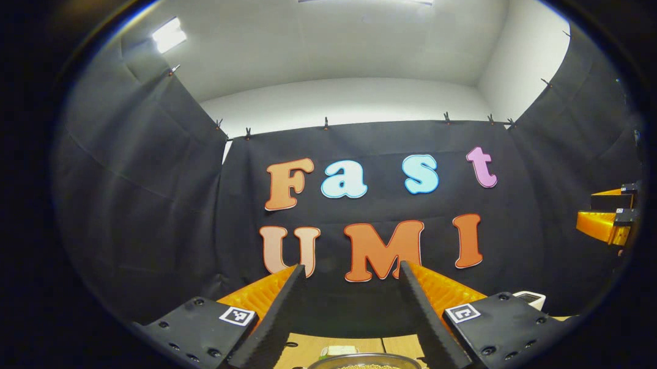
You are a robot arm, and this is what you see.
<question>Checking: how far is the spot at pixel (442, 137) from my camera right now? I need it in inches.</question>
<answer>37.3 inches.</answer>
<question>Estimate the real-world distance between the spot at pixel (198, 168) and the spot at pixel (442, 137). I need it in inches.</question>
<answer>55.1 inches.</answer>
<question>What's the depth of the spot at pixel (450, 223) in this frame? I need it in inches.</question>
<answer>29.3 inches.</answer>
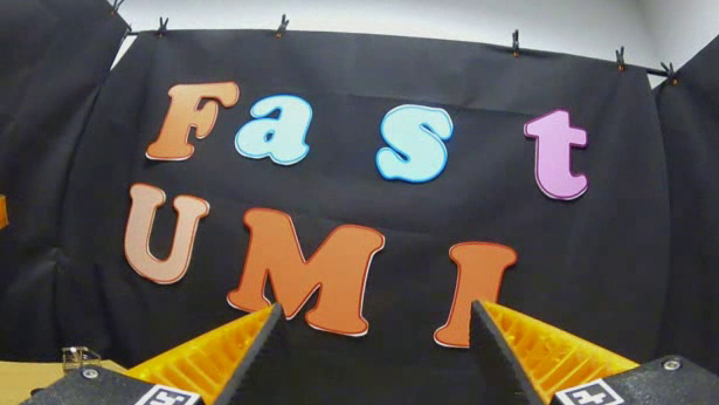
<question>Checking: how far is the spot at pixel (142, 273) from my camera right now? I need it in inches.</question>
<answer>35.5 inches.</answer>
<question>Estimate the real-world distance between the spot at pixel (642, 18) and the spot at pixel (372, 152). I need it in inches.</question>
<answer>84.9 inches.</answer>
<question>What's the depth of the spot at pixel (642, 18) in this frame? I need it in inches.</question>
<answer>62.0 inches.</answer>
